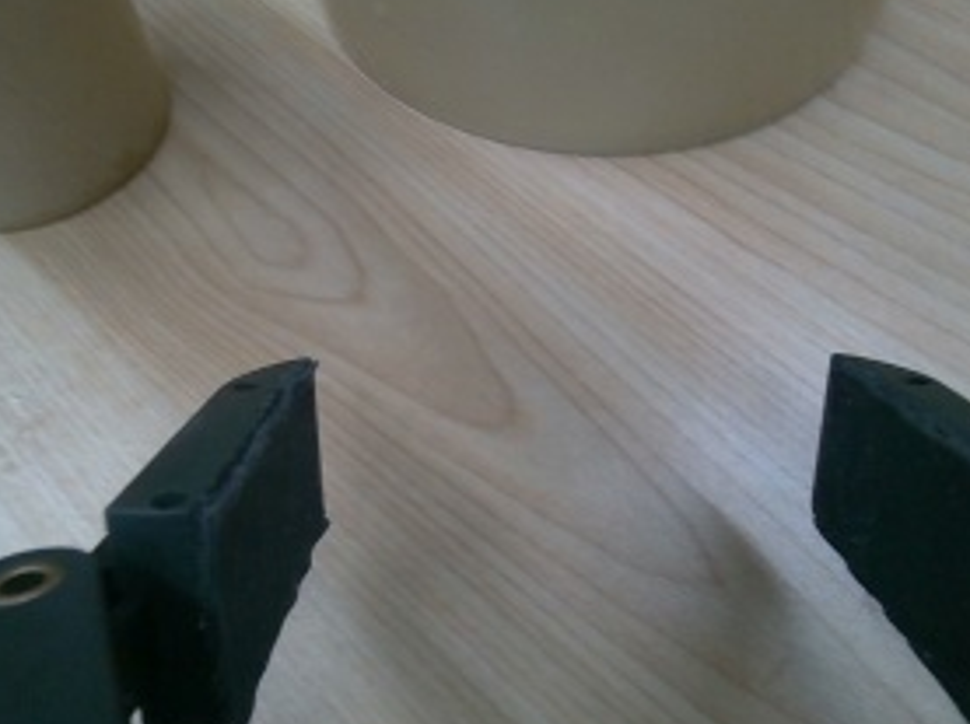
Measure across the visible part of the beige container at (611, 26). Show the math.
Real size: about 10.8 cm
Edges: (341, 43), (863, 43)
Apparent size = 863 - 341 = 522 px
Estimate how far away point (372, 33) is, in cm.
14.9
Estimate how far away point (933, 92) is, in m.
0.160
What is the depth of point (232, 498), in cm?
6.4
